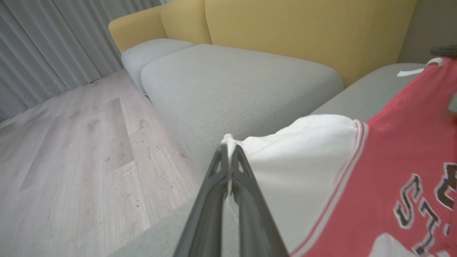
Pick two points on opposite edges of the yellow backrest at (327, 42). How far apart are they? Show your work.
Physical span: about 111.1 cm
Opposite edges: (212, 42), (402, 42)
Span in pixels = 402 - 212 = 190 px
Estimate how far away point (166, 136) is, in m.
1.100
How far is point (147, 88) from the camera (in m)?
1.062
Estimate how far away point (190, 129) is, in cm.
53.8
